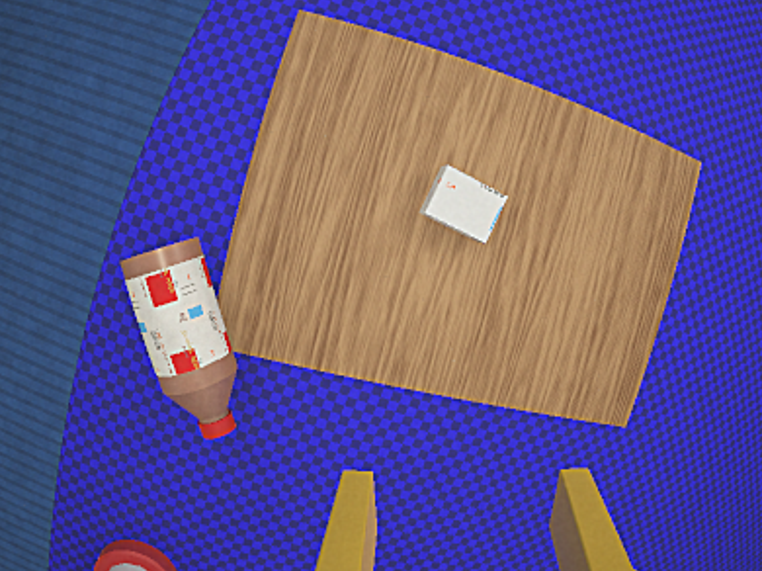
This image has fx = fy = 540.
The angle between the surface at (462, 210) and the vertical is 90 degrees.
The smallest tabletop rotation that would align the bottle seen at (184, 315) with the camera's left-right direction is 76 degrees.
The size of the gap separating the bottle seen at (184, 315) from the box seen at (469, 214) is 17.9cm.
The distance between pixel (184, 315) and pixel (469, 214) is 23.9cm.
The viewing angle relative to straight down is 11 degrees.
